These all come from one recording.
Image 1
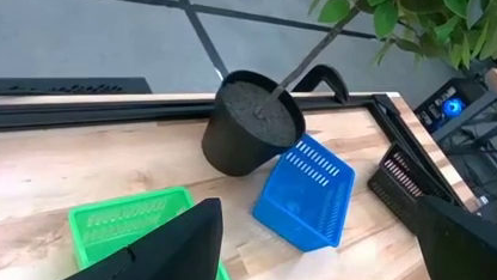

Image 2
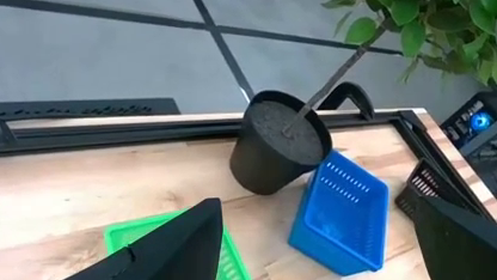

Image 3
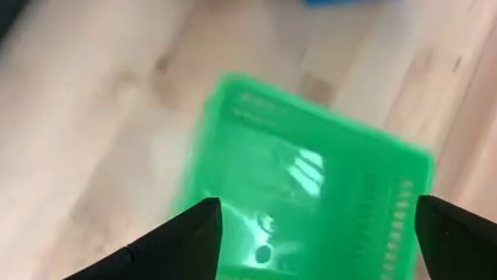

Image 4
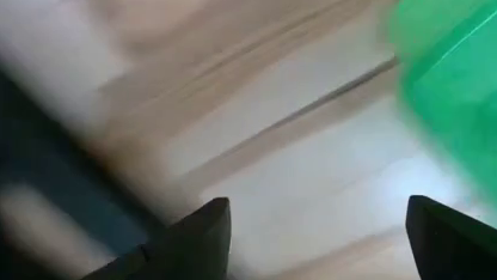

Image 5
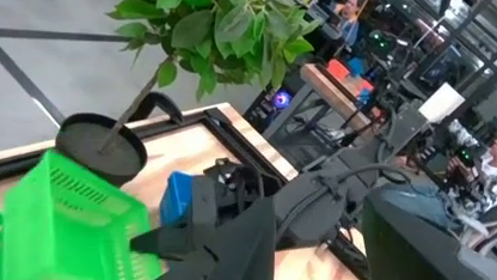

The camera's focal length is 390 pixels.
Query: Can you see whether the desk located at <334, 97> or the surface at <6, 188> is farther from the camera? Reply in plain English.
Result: The desk located at <334, 97> is deeper.
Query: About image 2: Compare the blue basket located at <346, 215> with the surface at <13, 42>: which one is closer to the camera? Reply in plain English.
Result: The blue basket located at <346, 215> is closer.
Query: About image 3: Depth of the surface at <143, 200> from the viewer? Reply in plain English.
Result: Somewhere near 286 mm.
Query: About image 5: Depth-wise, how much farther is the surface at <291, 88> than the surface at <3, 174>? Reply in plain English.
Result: 2516 mm, approximately.
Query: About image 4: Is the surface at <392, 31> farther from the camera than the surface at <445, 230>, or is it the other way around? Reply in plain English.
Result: The surface at <392, 31> is farther.
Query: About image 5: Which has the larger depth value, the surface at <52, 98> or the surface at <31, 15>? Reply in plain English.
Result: It would be the surface at <31, 15>.
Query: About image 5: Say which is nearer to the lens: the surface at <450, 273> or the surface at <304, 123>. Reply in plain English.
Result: The nearer one is the surface at <450, 273>.
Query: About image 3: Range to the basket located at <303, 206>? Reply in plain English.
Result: About 293 mm.
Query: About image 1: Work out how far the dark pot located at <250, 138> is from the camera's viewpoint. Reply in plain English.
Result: That's 445 mm.
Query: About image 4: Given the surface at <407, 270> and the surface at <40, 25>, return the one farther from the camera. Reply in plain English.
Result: The surface at <407, 270> is farther.
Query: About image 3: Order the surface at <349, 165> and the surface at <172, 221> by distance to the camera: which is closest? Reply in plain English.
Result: The surface at <172, 221> is closest.
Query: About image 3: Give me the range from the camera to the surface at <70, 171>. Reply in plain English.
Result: 285 mm, roughly.
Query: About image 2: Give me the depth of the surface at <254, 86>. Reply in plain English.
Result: 2197 mm from the camera.
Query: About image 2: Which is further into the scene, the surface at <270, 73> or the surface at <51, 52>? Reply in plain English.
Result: The surface at <270, 73> sits farther back.
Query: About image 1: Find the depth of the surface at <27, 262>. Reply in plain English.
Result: I'd say 348 mm.
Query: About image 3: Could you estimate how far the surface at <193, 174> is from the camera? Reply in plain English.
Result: Maybe 285 mm.
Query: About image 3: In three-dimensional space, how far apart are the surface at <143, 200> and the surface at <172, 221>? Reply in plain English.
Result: I get 206 mm.
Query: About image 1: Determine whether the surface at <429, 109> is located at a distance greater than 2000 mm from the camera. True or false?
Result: true
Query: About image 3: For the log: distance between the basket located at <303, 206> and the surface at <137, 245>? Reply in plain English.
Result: My estimate is 227 mm.
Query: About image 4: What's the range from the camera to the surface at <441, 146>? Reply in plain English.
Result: Roughly 162 mm.
